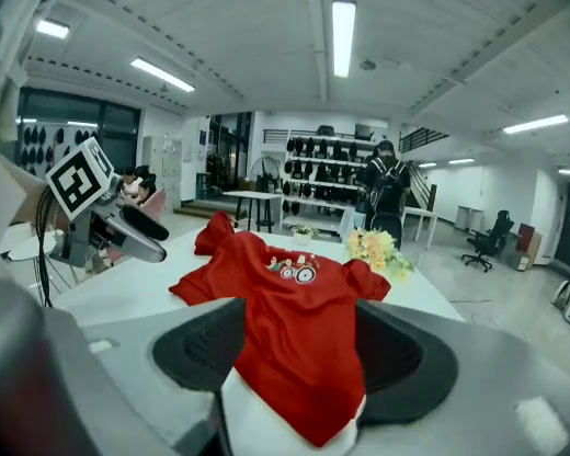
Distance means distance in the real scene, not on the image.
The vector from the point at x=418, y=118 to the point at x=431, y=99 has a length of 0.8 meters.
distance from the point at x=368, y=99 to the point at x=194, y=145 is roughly 4.8 meters
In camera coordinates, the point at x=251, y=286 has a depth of 0.3 meters.
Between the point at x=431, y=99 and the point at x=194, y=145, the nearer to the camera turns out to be the point at x=431, y=99.
